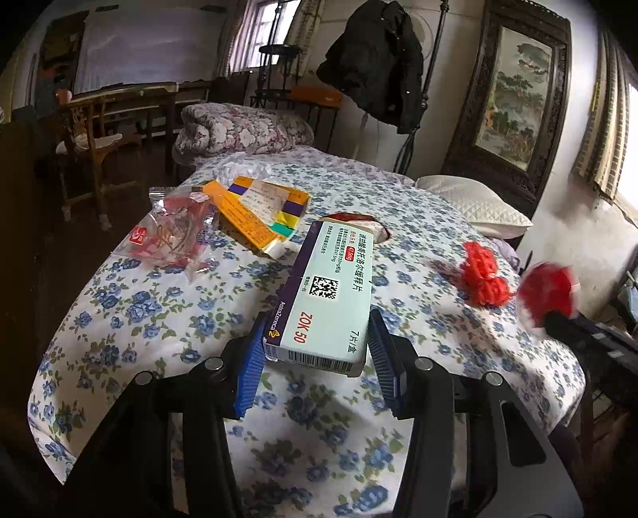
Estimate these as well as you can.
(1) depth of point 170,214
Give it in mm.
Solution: Roughly 174 millimetres from the viewpoint.
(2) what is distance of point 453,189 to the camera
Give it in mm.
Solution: Roughly 829 millimetres.
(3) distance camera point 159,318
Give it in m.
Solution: The camera is 0.127 metres from point 159,318.
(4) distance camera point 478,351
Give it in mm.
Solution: About 153 millimetres from the camera.
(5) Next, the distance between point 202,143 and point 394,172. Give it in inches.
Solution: About 42.8 inches apart.
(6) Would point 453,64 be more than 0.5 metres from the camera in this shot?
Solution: Yep
